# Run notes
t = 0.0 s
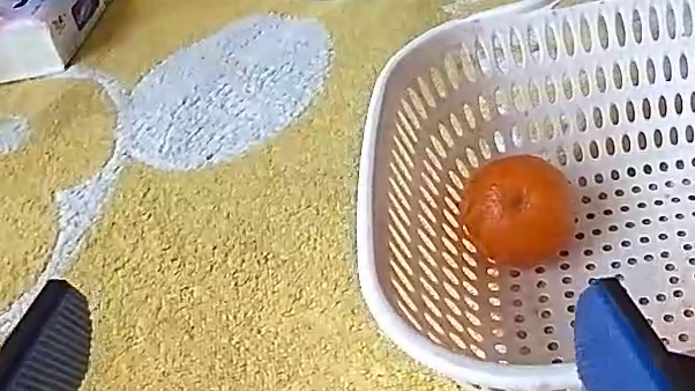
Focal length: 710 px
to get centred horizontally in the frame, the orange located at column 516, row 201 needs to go left.
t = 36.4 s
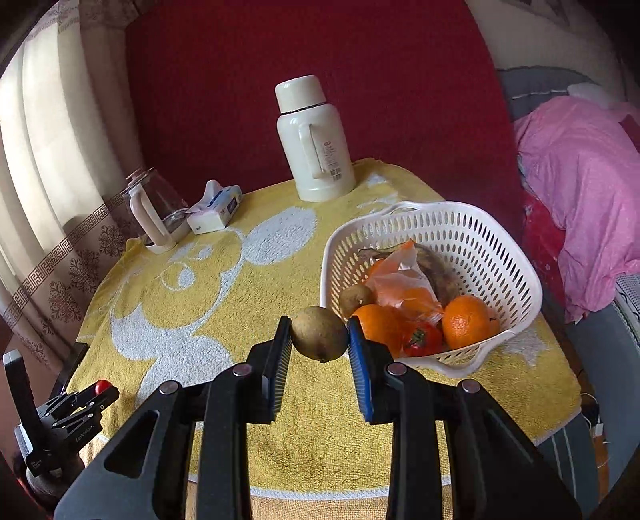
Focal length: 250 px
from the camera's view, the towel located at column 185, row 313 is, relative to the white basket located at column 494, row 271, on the left.
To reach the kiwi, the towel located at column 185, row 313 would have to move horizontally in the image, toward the right.
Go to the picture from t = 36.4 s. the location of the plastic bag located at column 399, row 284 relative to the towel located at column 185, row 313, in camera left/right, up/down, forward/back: 25 centimeters to the right, 6 centimeters up and 14 centimeters back
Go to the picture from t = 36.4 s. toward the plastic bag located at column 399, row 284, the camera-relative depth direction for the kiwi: farther
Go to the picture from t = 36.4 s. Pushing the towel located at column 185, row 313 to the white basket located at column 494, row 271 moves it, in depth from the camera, closer
